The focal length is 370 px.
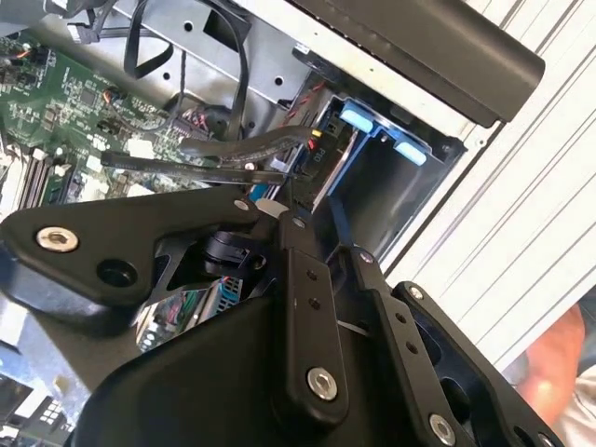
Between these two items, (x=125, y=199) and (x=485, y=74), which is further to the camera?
(x=485, y=74)

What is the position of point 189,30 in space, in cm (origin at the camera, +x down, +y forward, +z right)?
(-11.6, 21.9, -6.5)

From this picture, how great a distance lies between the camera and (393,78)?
159 mm

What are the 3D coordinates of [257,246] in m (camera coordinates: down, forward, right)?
(0.007, 0.107, -0.012)

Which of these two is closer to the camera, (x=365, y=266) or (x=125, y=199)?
(x=125, y=199)

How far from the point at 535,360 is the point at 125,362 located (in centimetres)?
64.1

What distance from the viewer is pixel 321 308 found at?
8.3 cm

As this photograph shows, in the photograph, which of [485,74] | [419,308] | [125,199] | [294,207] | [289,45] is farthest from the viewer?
[289,45]

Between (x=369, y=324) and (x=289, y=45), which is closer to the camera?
(x=369, y=324)

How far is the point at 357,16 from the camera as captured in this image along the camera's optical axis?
148 millimetres

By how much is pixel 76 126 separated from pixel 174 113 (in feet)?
0.288

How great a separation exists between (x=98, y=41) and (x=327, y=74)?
0.678 feet

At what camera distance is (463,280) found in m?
0.397

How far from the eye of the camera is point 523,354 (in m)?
0.556

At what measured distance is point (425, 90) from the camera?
0.160 m

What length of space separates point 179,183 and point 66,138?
0.104m

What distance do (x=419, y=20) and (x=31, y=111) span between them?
323 millimetres

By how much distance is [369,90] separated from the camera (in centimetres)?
17.8

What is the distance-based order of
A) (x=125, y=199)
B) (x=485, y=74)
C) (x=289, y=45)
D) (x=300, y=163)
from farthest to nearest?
(x=289, y=45), (x=300, y=163), (x=485, y=74), (x=125, y=199)

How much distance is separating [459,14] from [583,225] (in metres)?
0.324

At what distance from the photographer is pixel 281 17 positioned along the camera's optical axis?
150 mm

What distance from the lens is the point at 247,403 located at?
2.46 inches

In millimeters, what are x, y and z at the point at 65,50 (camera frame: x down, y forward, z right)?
(-143, 301, -192)
